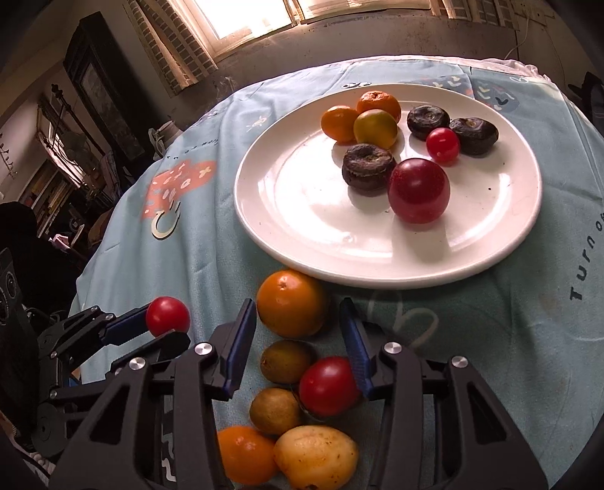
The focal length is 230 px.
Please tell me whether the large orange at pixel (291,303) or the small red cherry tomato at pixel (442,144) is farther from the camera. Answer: The small red cherry tomato
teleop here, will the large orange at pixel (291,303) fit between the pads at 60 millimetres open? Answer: Yes
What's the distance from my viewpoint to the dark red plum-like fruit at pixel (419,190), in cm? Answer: 11 centimetres
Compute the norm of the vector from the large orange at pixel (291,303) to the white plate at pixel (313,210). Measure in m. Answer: 0.09 metres
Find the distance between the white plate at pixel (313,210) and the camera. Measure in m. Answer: 0.17 metres
